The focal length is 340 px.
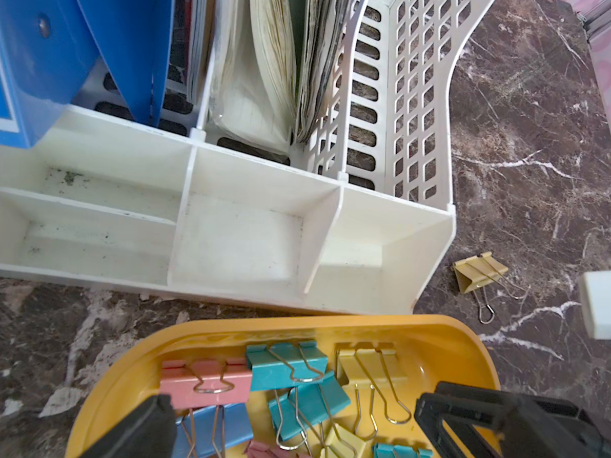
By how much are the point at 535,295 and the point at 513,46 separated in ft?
1.053

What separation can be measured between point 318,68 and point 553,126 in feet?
1.322

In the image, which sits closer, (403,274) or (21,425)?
(21,425)

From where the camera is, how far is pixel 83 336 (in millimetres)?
217

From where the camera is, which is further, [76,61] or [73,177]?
[73,177]

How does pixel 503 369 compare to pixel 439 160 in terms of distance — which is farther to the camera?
pixel 503 369

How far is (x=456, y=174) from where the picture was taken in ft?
1.150

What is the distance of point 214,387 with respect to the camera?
0.207 metres

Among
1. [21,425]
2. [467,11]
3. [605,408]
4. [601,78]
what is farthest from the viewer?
[601,78]

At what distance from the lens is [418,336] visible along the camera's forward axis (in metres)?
0.256

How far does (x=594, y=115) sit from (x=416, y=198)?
0.429 m

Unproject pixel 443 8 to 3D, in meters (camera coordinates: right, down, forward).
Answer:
(0.116, -0.172, 0.272)

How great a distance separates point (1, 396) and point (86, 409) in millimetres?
82

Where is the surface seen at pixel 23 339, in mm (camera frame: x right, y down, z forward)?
(-154, 57, 207)

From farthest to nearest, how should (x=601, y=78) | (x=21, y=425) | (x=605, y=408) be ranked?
1. (x=601, y=78)
2. (x=605, y=408)
3. (x=21, y=425)

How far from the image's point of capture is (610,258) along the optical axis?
40.9 cm

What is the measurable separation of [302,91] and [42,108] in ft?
0.443

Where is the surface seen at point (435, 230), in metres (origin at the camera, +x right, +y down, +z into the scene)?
(0.090, 0.001, 0.230)

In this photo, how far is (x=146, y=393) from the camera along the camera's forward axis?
0.212 metres

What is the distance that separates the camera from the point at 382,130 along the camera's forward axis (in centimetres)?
32.2

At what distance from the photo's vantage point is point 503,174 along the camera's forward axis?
1.232ft

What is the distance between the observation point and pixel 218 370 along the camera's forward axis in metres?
0.218
